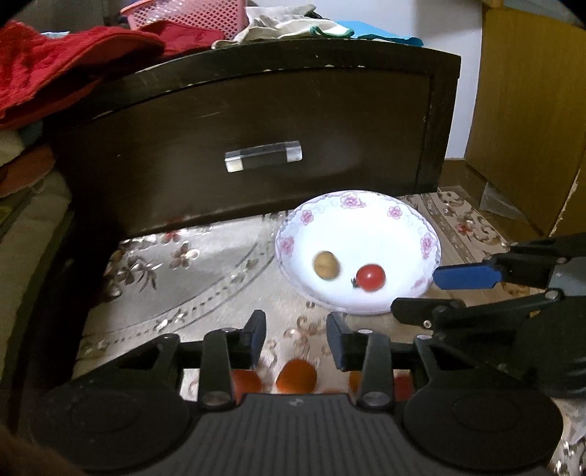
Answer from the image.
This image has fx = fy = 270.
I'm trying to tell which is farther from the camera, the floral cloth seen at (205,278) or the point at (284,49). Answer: My answer is the floral cloth seen at (205,278).
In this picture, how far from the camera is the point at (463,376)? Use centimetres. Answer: It's roughly 6.0 centimeters from the lens.
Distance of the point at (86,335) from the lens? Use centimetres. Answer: 24.4 centimeters or so.
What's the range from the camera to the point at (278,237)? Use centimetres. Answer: Roughly 29.5 centimeters from the viewpoint.
